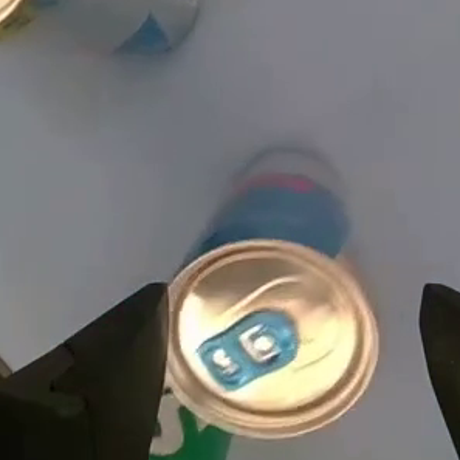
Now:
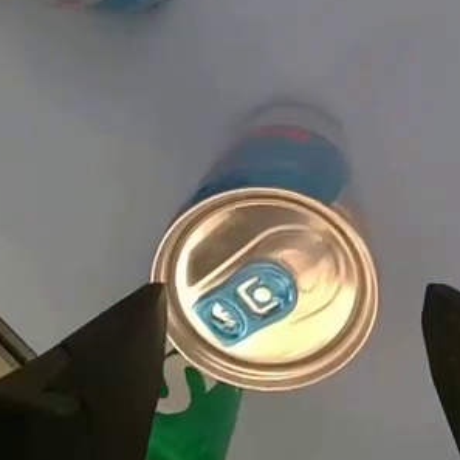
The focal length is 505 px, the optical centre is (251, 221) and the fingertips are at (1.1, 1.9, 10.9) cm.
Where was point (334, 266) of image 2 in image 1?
[335, 317]
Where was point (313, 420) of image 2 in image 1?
out of view
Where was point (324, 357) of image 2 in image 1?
[323, 404]
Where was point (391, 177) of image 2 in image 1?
[389, 227]
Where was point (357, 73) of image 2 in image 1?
[356, 124]
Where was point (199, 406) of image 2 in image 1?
[190, 450]
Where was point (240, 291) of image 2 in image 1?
[242, 340]
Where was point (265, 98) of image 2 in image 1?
[267, 142]
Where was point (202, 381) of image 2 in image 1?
[194, 425]
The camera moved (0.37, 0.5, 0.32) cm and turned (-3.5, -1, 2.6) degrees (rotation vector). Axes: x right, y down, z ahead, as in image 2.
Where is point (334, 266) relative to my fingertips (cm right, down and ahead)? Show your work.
In image 1: (335, 317)
Lens distortion: small, but the shift is too small to rely on once the turn is undone
Depth ≈ 11.3 cm
Right of the camera = (x − centre x) × depth / focal length = (334 − 251) × 11.3 / 505 = 1.9 cm
Down from the camera = (y − centre y) × depth / focal length = (266 − 221) × 11.3 / 505 = 1.0 cm
From the fingertips = (right, down, depth) − fingertips = (1.9, 1.0, 11.3) − (1.1, 1.9, 10.9) = (0.8, -0.9, 0.4) cm
Would closing now pinch that exact spot? maybe
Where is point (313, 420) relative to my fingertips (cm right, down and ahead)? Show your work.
In image 1: out of view, so can't triangulate
Depth ≈ 28.4 cm
Right of the camera = (x − centre x) × depth / focal length = (313 − 251) × 28.4 / 505 = 3.5 cm
Down from the camera = (y − centre y) × depth / focal length = (420 − 221) × 28.4 / 505 = 11.2 cm
From the fingertips = (right, down, depth) − fingertips = (3.5, 11.2, 28.4) − (1.1, 1.9, 10.9) = (2.4, 9.3, 17.5) cm
Would closing now pinch that exact spot? no
